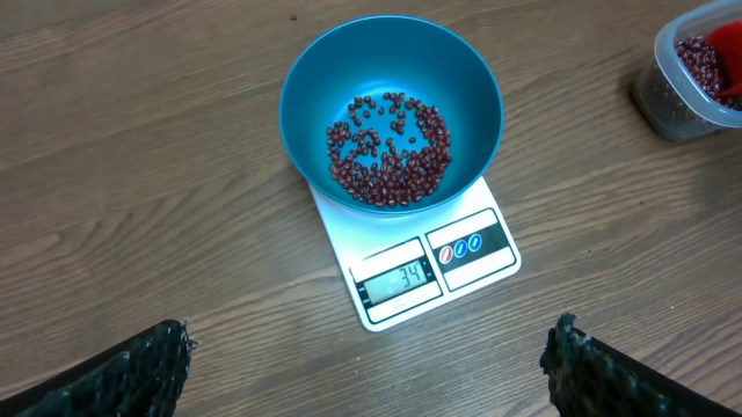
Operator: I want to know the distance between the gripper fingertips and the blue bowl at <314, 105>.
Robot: Right now, the blue bowl at <314, 105> is 26.3 centimeters from the gripper tips.
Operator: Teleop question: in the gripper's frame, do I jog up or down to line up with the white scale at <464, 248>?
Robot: In the tool frame, pointing straight at the white scale at <464, 248> requires the gripper to move down.
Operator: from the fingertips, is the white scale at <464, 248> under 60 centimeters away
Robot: yes
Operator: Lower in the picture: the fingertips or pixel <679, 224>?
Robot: The fingertips are lower in the picture.
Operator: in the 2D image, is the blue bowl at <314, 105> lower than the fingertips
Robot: No.
